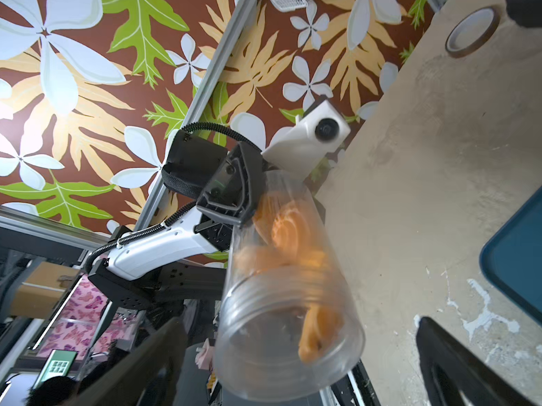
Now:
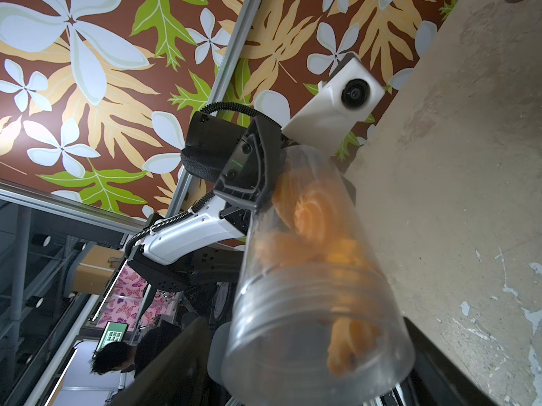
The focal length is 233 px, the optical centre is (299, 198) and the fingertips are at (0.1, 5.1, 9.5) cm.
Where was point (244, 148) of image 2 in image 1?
[228, 169]
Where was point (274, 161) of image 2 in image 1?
[256, 183]
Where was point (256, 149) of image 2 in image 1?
[240, 171]
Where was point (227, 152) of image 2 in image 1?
[209, 171]
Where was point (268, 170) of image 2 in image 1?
[251, 191]
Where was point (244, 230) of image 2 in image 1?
[219, 244]
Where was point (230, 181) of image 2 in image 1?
[214, 198]
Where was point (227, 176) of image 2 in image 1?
[211, 193]
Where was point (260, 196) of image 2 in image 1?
[244, 214]
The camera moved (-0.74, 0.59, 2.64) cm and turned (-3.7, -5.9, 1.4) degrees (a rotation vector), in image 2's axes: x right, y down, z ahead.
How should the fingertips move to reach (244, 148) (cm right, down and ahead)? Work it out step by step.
Same point in image 1: (228, 169)
Lens distortion: small, but non-square pixels can throw off triangulation
Estimated depth ≈ 17.3 cm
Right of the camera ≈ -4.1 cm
Down from the camera ≈ -3.5 cm
From the fingertips = (right, down, depth) − fingertips = (-4.1, -3.5, 17.3) − (0.1, 5.1, 9.5) = (-4.2, -8.6, 7.8) cm
Is that point where the fingertips would close? no
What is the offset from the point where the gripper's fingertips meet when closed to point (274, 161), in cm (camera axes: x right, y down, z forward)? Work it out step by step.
Same point in image 1: (256, 183)
Lens distortion: small, but non-square pixels can throw off triangulation
Estimated depth ≈ 14.4 cm
Right of the camera ≈ -1.5 cm
Down from the camera ≈ -2.1 cm
From the fingertips = (right, down, depth) − fingertips = (-1.5, -2.1, 14.4) − (0.1, 5.1, 9.5) = (-1.6, -7.2, 4.9) cm
Is that point where the fingertips would close? no
